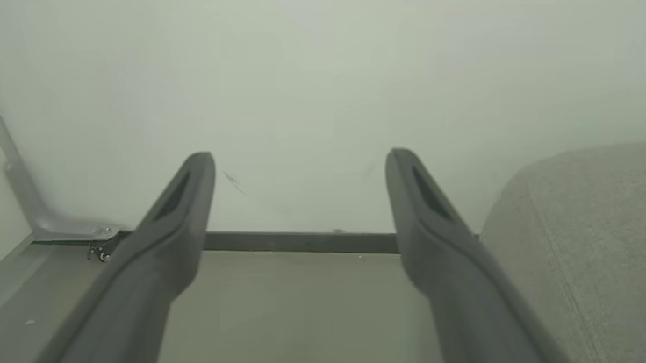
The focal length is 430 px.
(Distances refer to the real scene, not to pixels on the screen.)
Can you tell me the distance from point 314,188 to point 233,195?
175mm

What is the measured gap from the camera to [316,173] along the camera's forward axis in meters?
0.83

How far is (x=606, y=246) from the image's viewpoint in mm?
339

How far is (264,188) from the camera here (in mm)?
864

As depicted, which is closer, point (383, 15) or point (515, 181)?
point (515, 181)

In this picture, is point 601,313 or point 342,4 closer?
point 601,313

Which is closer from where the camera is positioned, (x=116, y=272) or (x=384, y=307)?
(x=116, y=272)

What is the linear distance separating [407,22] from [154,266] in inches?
25.70

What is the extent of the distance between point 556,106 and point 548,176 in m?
0.31

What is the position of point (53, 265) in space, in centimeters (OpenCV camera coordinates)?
(-64.1, 19.9, 96.5)

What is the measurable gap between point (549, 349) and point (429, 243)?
0.03 m

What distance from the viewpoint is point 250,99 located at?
76.5cm

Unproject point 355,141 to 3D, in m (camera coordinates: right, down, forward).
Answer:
(0.056, -0.073, 0.778)

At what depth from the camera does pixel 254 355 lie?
2.370 ft

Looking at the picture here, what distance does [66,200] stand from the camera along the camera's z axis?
0.96 meters

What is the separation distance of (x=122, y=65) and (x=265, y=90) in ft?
0.91

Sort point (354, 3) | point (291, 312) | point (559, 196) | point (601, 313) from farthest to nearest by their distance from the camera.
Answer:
point (291, 312)
point (354, 3)
point (559, 196)
point (601, 313)

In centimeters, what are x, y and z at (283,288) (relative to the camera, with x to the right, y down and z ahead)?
(-8.0, 20.9, 85.1)

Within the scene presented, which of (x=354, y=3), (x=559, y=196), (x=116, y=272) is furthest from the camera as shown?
(x=354, y=3)

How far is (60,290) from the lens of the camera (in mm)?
885

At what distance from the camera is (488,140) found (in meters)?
0.74

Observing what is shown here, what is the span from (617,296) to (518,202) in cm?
15.5

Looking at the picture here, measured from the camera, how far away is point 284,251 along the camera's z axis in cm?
93.6
